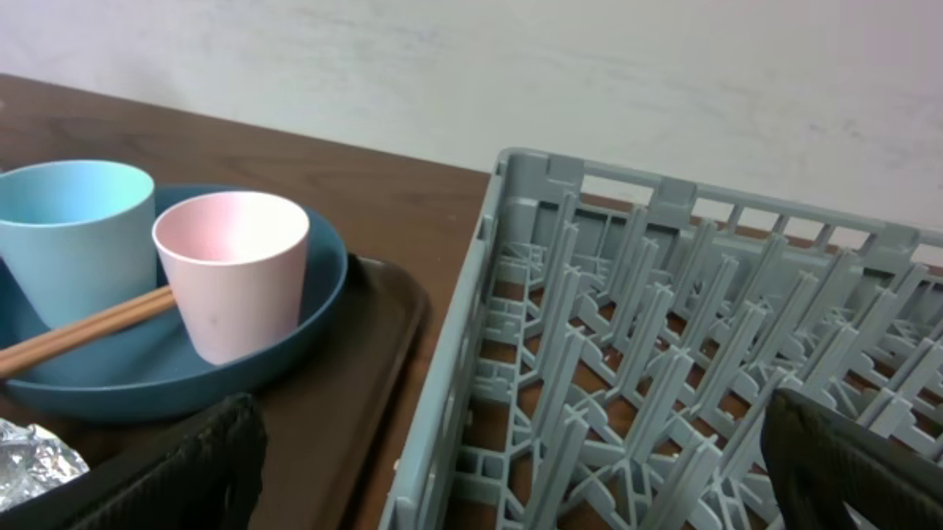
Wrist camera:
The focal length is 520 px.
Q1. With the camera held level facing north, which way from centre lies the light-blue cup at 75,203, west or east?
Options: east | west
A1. west

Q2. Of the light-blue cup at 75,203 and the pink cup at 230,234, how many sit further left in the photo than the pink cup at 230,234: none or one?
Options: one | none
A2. one

